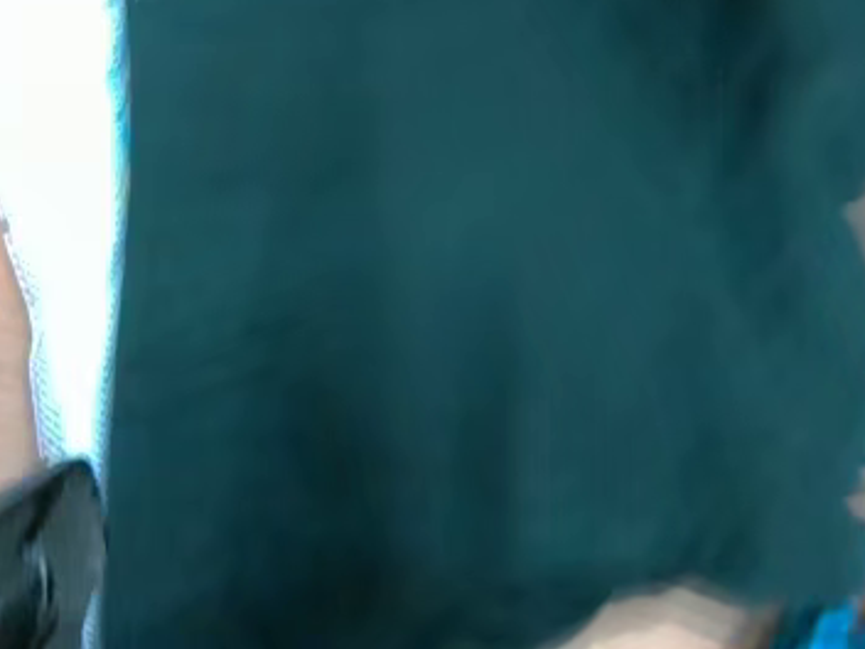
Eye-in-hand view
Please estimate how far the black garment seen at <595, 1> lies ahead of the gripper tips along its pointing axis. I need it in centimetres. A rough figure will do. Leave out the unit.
21
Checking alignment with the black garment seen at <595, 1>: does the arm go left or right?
right
